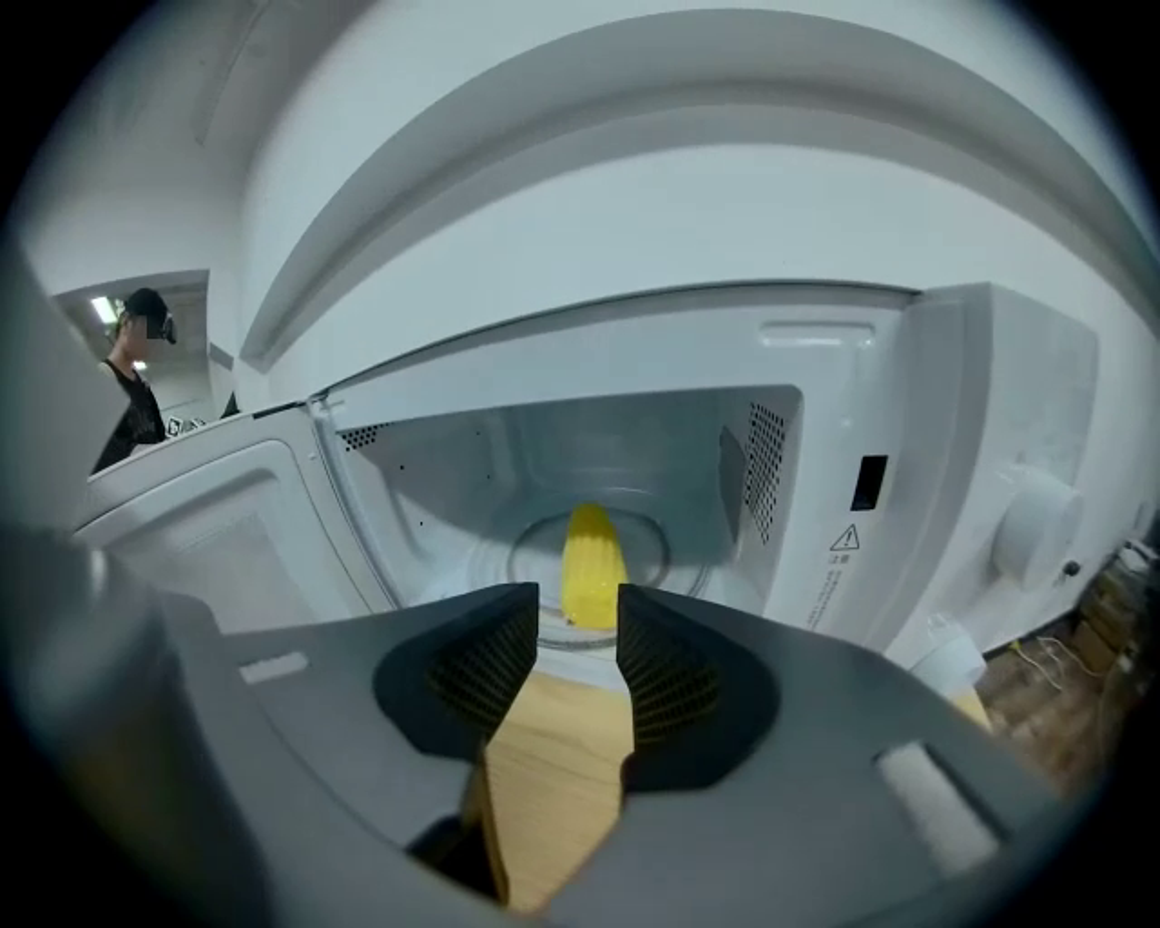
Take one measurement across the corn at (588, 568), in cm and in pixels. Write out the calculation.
True size ≈ 4.8 cm
Opposite edges: (562, 568), (624, 568)
Apparent size = 624 − 562 = 62 px
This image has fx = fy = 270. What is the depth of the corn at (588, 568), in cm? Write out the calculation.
Distance = focal length × true size / apparent size = 270 × 4.8 / 62 = 20.9 cm
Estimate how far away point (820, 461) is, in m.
0.078
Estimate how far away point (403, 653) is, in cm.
4.6
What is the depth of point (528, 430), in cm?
42.5
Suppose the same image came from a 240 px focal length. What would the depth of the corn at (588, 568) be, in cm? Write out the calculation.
Distance = focal length × true size / apparent size = 240 × 4.8 / 62 = 18.6 cm
